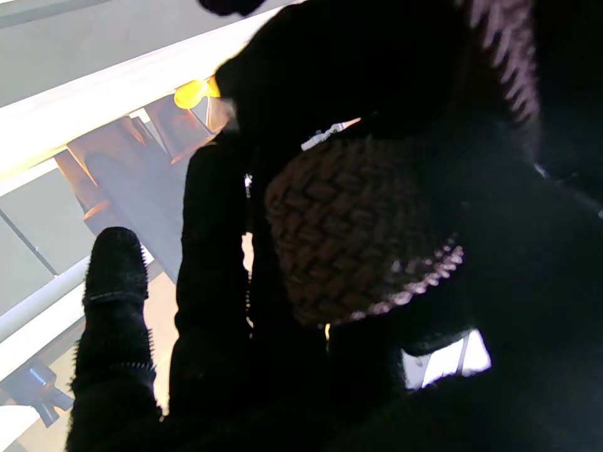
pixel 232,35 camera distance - 47 cm
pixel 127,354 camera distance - 10 cm
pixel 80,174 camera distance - 33 cm
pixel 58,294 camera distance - 30 cm
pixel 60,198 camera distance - 31 cm
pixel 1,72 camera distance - 29 cm
